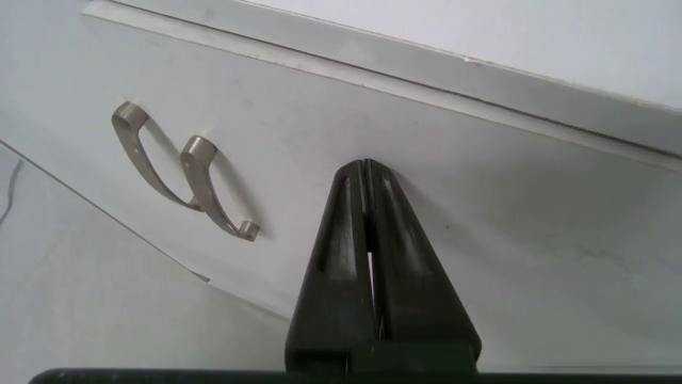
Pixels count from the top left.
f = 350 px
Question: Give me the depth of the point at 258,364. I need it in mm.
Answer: 814mm

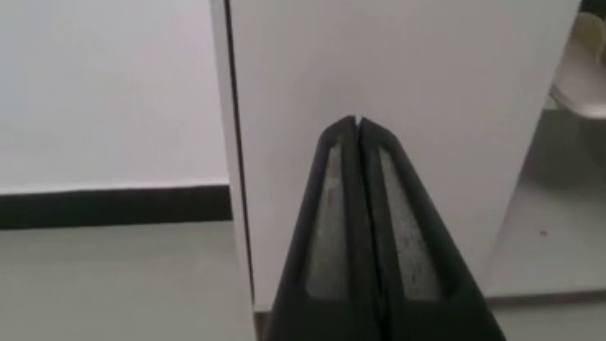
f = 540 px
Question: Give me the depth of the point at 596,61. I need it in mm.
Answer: 562mm

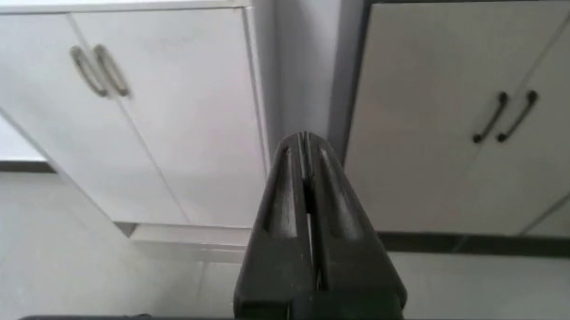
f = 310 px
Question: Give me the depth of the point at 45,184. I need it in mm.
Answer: 1248mm

